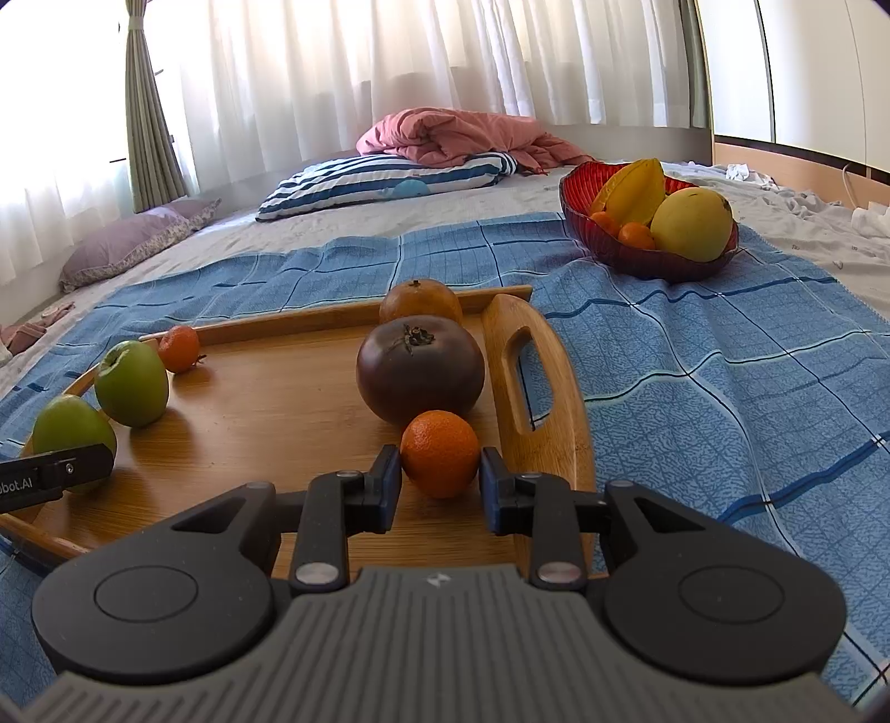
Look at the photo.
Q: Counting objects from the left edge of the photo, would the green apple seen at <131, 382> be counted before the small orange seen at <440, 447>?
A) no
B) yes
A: B
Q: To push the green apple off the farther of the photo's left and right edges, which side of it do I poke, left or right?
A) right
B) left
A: B
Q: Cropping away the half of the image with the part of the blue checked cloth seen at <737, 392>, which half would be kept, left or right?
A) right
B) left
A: B
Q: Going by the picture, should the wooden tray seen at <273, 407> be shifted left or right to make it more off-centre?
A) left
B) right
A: A
